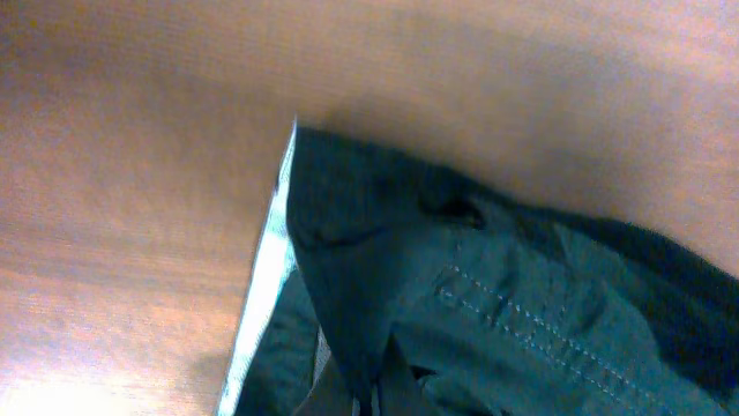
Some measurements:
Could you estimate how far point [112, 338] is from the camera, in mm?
252 mm

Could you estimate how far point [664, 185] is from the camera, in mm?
347 mm

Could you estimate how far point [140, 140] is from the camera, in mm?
271 mm

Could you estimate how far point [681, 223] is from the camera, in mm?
345 mm

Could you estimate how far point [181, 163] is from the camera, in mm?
274 mm

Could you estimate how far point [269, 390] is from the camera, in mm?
265 mm

